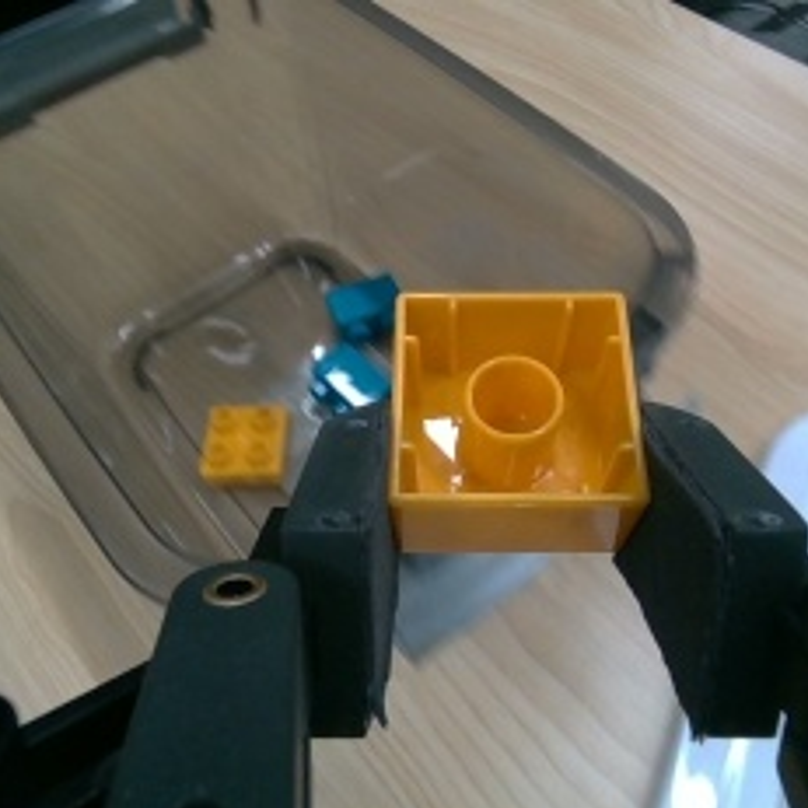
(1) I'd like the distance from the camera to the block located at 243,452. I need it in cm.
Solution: 30.1
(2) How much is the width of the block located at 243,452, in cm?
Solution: 3.2
